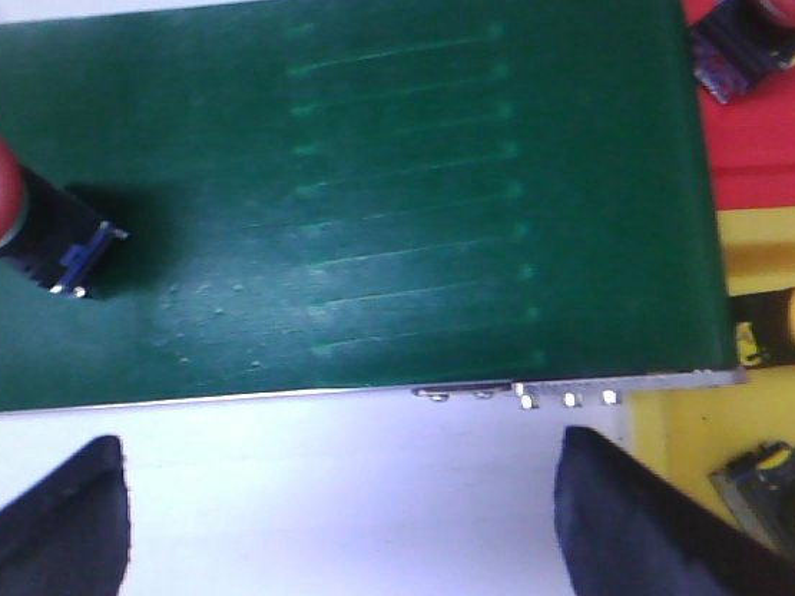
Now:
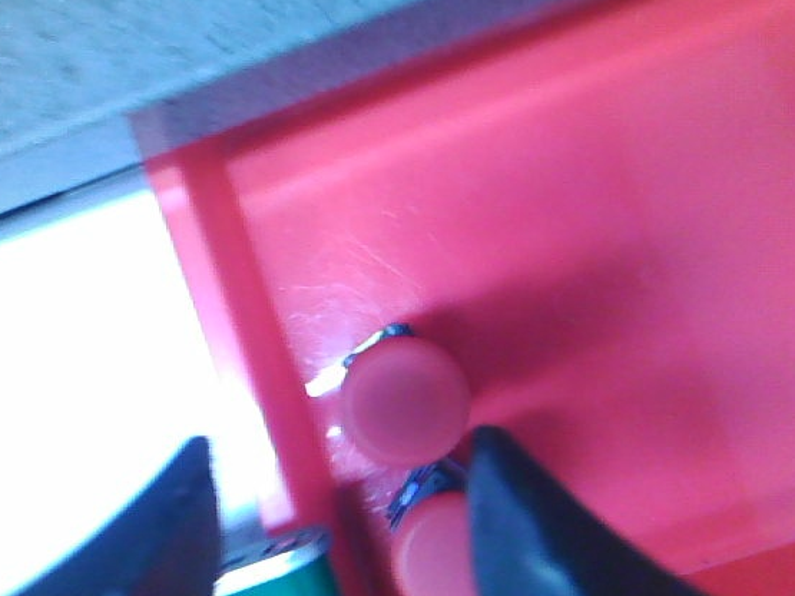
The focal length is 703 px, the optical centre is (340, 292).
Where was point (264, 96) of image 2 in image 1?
out of view
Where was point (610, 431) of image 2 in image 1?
out of view
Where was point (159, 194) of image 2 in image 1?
out of view
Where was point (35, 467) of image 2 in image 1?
out of view
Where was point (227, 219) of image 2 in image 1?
out of view
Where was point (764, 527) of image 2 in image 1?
out of view
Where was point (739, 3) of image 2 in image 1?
out of view
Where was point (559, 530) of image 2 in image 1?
on the gripper
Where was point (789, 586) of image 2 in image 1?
out of view
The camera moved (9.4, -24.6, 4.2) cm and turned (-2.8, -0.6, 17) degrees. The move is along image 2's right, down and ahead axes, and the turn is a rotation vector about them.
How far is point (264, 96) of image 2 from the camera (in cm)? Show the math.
Same point in image 1: out of view, so can't triangulate
Estimated depth: about 21.6 cm
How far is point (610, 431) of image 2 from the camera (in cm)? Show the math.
Same point in image 1: out of view, so can't triangulate
Estimated depth: about 26.5 cm
